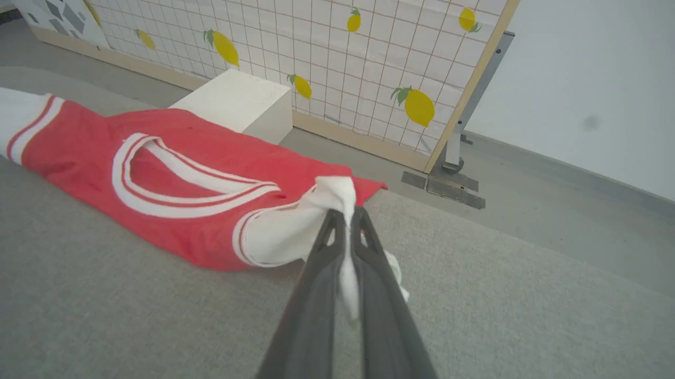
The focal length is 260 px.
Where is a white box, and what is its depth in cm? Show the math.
Pixel: (237, 100)
Edges: (198, 88), (291, 118)
Span in the image = √((291 − 198)² + (118 − 88)²) = 98 px
True span ≈ 27.5 cm
Depth = focal length × true span / span in the image = 260 × 27.5 / 98 = 73.0 cm
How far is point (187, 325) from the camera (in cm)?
16.4
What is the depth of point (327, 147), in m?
0.863
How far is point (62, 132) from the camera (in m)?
0.224
